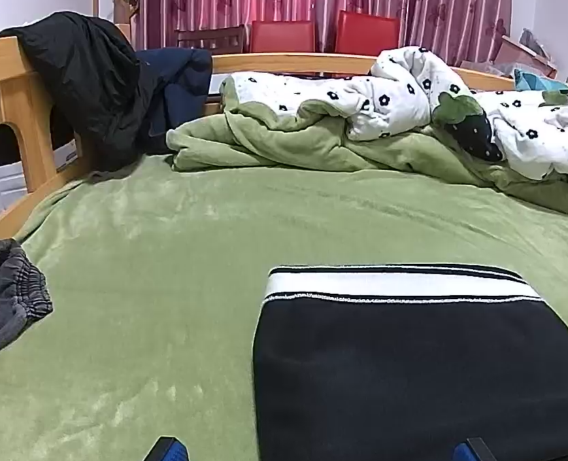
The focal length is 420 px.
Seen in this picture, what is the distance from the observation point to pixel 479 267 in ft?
1.431

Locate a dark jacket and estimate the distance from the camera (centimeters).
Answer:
(88,72), 80.5 centimeters

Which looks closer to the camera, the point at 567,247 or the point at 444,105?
the point at 567,247

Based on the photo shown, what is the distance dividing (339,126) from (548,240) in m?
0.518

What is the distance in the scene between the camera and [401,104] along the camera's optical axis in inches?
35.10

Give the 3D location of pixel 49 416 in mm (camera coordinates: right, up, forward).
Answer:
(-226, -158, 321)

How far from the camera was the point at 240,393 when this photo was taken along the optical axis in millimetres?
353

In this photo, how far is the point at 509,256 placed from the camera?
607 mm

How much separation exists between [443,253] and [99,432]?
1.717 feet

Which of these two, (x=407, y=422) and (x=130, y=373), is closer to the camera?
(x=407, y=422)

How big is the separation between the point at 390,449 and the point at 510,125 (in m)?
0.842

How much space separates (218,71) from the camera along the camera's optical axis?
116.1cm

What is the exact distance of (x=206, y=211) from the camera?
29.36 inches

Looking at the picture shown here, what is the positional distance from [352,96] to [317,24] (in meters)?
1.661

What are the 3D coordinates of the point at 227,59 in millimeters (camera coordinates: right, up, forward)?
(-169, 509, 1153)

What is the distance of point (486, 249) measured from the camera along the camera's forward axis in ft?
2.038

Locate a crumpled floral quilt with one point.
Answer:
(532, 133)

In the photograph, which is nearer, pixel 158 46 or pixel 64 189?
pixel 64 189

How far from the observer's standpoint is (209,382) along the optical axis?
0.367 m

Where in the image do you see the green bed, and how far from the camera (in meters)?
(164,295), 0.505 meters
